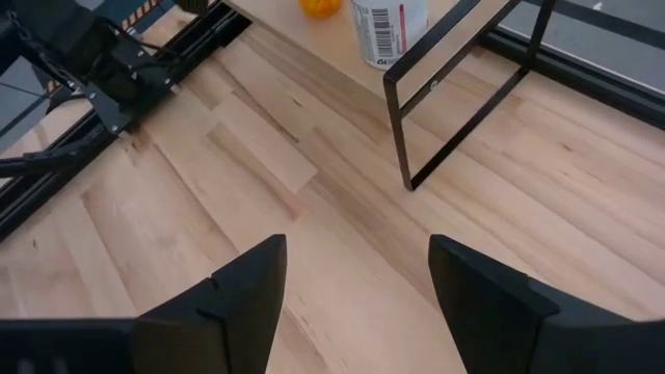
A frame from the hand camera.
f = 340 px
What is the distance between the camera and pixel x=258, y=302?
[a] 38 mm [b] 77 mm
b
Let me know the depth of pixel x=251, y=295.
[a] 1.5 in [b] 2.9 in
b
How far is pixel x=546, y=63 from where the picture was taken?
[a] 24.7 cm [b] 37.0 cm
b
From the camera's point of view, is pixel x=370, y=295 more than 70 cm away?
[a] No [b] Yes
a
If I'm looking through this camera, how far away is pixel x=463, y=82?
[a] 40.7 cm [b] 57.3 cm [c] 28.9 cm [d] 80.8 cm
a
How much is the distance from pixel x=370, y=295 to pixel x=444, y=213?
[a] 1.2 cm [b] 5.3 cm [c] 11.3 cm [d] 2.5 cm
c
